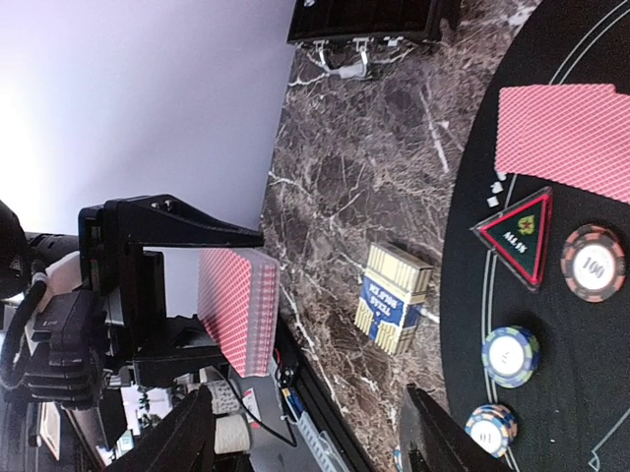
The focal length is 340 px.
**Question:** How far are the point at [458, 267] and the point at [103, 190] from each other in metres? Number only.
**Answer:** 0.572

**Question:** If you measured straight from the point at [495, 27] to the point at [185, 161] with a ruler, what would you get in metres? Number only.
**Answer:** 0.525

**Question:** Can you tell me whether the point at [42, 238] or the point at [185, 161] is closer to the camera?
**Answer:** point at [42, 238]

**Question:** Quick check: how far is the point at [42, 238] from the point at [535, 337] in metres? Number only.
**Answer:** 0.333

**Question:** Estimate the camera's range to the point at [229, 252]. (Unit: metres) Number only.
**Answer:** 0.175

